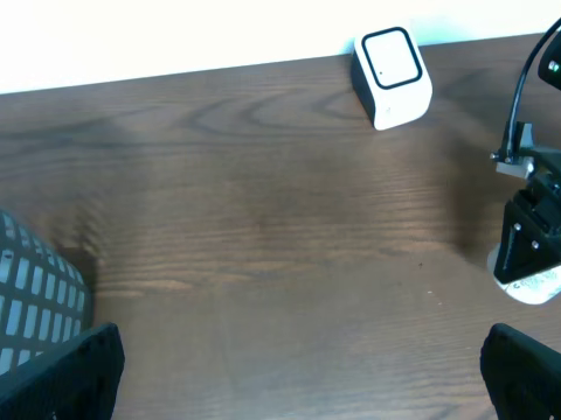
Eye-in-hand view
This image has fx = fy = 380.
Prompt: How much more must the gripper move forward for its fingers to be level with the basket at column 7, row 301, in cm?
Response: 15.7

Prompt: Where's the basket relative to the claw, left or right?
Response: left

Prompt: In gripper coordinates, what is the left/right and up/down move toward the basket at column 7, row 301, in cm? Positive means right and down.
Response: [-22.4, 11.8]

